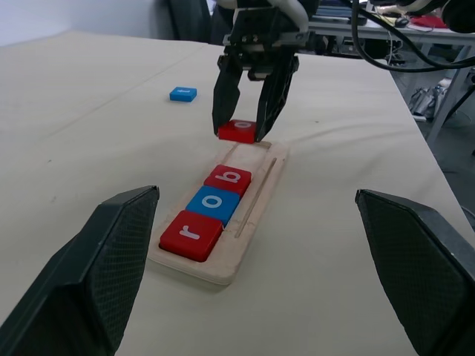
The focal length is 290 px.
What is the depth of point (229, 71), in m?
0.23
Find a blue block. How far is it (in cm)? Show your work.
Position in the image: (183, 93)
Edge pixels: (169, 94), (197, 94)
Apparent span = 197 − 169 = 28 px
True span ≈ 3.8 cm
Depth = focal length × true span / apparent span = 290 × 3.8 / 28 = 39.4 cm
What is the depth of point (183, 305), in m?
0.16
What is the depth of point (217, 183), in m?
0.23
